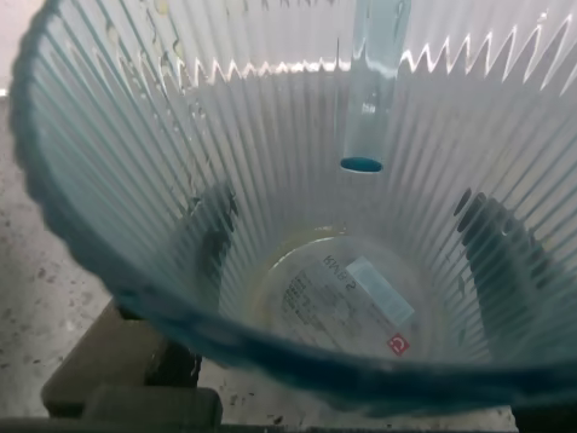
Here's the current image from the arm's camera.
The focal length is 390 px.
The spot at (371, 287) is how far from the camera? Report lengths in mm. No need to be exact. 153 mm.
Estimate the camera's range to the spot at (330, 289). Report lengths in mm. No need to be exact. 153 mm.
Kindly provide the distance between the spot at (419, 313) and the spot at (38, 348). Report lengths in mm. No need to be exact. 145 mm.
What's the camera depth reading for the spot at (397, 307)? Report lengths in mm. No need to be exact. 149 mm.
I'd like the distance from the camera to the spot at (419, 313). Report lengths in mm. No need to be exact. 146 mm.
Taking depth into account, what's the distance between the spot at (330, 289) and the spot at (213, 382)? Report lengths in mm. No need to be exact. 55 mm.
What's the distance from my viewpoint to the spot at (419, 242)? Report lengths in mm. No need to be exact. 154 mm.
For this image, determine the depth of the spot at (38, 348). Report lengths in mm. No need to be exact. 152 mm.
